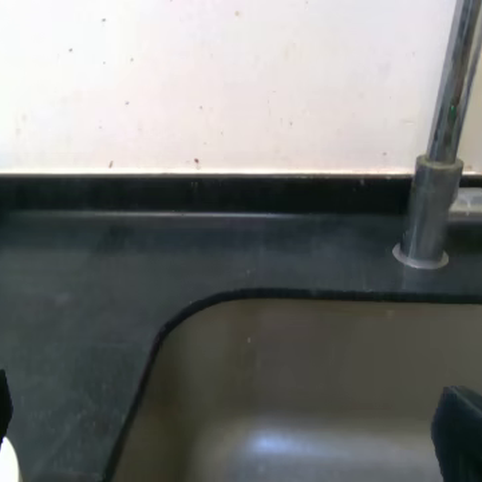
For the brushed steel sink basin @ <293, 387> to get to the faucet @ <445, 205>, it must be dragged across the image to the right.
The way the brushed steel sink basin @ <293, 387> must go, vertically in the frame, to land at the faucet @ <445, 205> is up.
